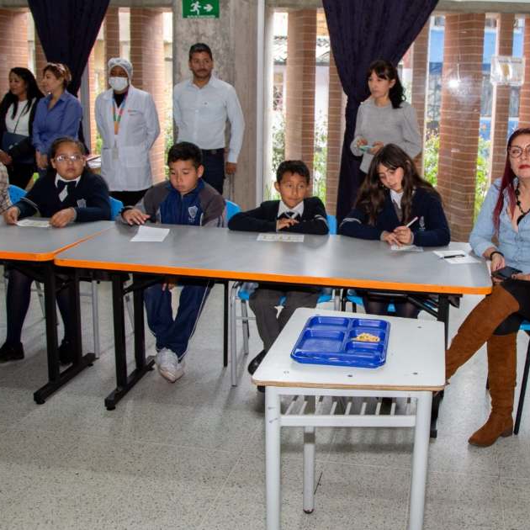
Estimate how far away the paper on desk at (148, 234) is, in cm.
352.3
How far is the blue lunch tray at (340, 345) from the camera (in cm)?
209.8
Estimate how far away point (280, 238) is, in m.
3.51
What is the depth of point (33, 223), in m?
3.68
